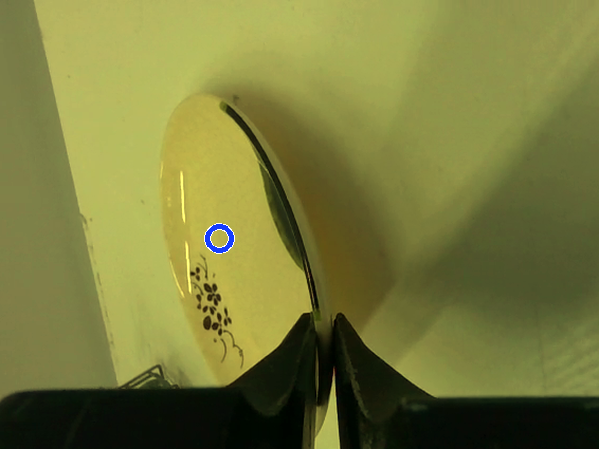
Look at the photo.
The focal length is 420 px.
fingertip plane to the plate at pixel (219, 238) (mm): 55
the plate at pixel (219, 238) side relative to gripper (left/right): left
